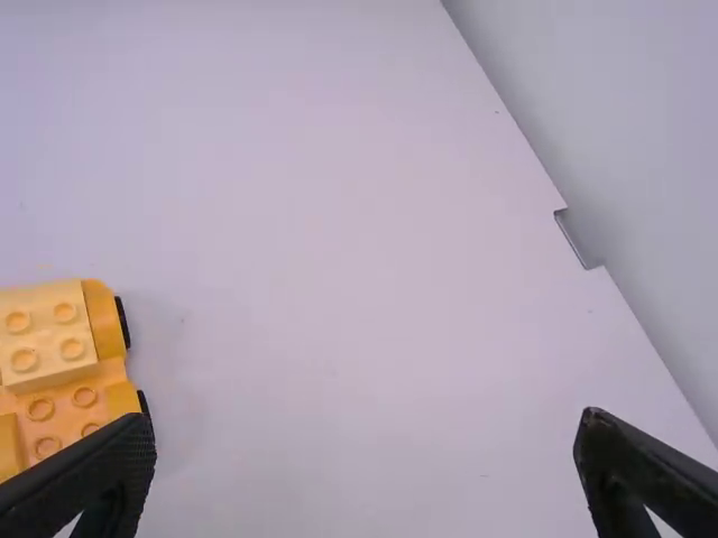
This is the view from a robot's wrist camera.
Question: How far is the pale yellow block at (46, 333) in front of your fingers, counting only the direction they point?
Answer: 7.8 centimeters

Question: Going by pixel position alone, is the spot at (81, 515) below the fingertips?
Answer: yes

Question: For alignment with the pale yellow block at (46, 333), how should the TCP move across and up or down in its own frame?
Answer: 12.9 centimeters to the left / 2.6 centimeters down

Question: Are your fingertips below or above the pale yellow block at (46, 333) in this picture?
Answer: below

